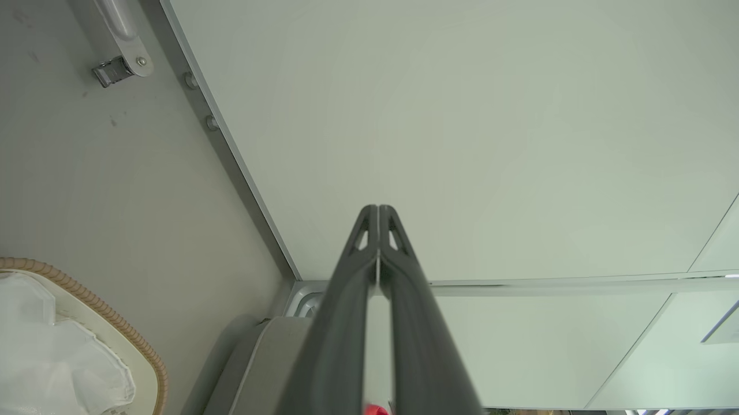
Operator: Does the camera see pixel (164, 324) from a shorter distance than pixel (522, 328)?
Robot: Yes.
Operator: What's the distance to pixel (614, 134) from the camera position? [centimeters] Roughly is fine. Leave out the unit.
Robot: 53
Operator: Is it more than 100 cm from the camera to pixel (608, 122)?
Robot: No.
Operator: how far away is pixel (510, 147) from the camera in this shot
[centimeters] Roughly is fine. Leave out the unit.
Robot: 58
Operator: Determine whether pixel (174, 335) is located at a distance greater than 20 cm from the camera.
Robot: Yes.
Operator: How far off is pixel (614, 134) from pixel (174, 335)? [centimeters] Roughly is fine. Leave out the unit.
Robot: 95
Operator: Estimate the camera's range to pixel (352, 167). [centimeters] Roughly is fine. Leave out the unit.
Robot: 66
